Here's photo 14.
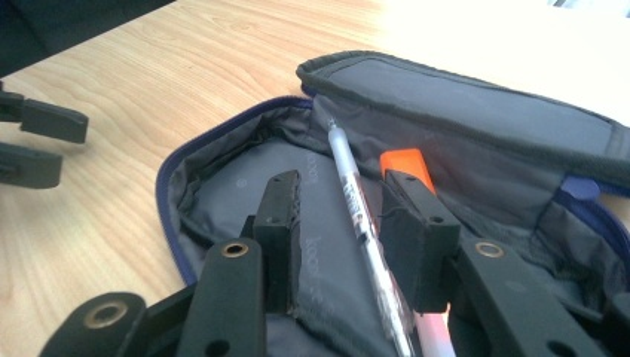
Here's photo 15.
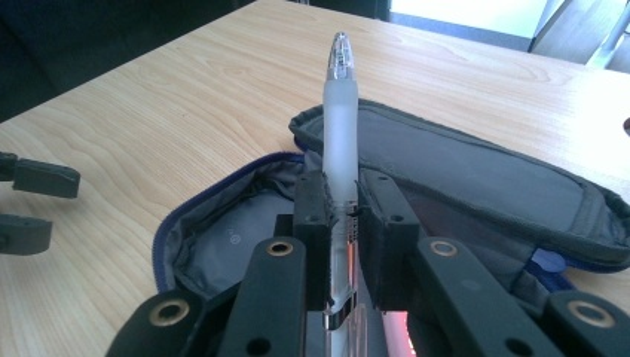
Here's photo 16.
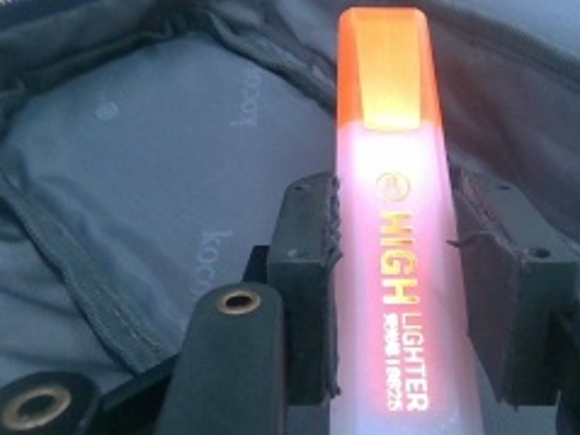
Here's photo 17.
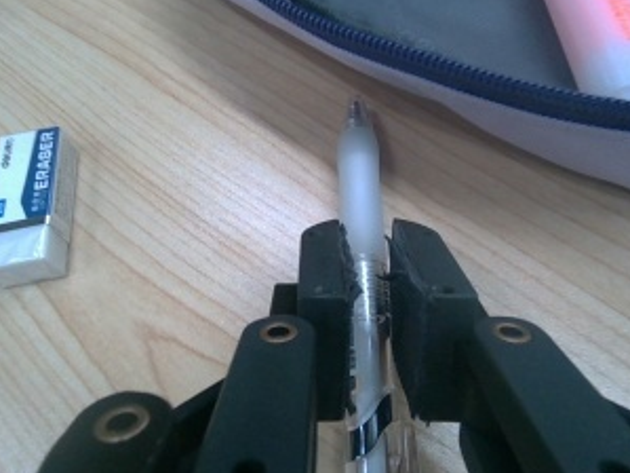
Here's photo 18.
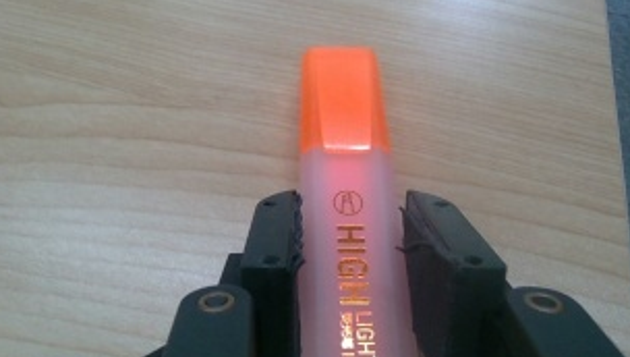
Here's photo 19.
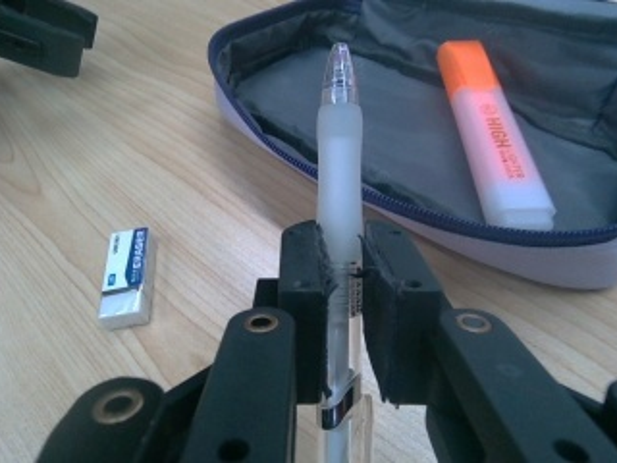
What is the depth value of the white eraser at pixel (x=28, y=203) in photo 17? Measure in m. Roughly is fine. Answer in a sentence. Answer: I'd say 0.12 metres.
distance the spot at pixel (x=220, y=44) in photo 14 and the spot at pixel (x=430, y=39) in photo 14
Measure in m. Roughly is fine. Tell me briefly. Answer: Around 0.22 metres.
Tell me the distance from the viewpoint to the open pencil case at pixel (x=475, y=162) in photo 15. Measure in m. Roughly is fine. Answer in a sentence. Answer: Its depth is about 0.21 metres.
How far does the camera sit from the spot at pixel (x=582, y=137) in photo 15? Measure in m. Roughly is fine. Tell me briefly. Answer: Looks like 0.26 metres.
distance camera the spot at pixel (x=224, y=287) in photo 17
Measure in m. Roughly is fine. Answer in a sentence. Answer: The depth is 0.12 metres.
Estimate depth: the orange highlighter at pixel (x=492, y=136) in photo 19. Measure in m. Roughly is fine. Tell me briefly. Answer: Estimated at 0.18 metres.
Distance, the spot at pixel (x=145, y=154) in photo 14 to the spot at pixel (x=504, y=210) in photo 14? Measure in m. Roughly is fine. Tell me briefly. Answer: Somewhere around 0.25 metres.
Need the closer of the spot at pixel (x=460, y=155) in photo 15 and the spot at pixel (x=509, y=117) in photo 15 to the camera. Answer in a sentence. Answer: The nearer one is the spot at pixel (x=460, y=155) in photo 15.
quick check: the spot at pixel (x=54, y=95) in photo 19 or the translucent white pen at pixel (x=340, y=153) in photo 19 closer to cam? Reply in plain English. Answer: Going with the translucent white pen at pixel (x=340, y=153) in photo 19.
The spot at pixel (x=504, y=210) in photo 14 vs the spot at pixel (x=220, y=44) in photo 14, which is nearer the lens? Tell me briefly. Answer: The spot at pixel (x=504, y=210) in photo 14, I think.
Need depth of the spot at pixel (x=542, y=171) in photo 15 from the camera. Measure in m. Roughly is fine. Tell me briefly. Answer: 0.21 metres.
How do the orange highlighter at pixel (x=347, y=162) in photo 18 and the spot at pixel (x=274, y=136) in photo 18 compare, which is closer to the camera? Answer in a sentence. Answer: It's the orange highlighter at pixel (x=347, y=162) in photo 18.
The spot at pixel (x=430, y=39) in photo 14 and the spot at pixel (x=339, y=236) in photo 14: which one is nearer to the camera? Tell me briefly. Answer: The spot at pixel (x=339, y=236) in photo 14, it seems.
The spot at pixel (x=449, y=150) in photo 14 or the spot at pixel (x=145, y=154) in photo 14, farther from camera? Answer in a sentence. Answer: That's the spot at pixel (x=145, y=154) in photo 14.
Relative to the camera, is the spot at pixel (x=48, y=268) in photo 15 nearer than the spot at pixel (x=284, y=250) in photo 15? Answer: No
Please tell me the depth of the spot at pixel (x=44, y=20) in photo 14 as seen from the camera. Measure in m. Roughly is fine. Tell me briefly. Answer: Roughly 0.91 metres from the viewpoint.
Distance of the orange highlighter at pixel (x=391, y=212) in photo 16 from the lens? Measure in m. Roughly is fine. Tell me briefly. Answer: Roughly 0.09 metres.
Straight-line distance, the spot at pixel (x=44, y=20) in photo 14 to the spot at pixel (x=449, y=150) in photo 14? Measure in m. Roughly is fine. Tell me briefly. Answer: approx 1.19 metres
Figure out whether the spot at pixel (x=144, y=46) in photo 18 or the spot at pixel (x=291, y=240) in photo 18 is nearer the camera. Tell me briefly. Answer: The spot at pixel (x=291, y=240) in photo 18, it seems.
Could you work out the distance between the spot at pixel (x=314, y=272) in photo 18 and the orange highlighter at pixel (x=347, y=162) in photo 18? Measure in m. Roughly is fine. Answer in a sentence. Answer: That's roughly 0.03 metres.
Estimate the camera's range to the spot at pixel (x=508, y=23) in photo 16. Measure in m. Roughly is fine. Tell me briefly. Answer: About 0.13 metres.
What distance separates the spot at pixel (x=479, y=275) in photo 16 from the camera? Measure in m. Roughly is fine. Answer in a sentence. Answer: I'd estimate 0.08 metres.
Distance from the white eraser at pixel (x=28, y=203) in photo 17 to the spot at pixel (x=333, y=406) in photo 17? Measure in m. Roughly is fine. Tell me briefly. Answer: Roughly 0.10 metres in a straight line.
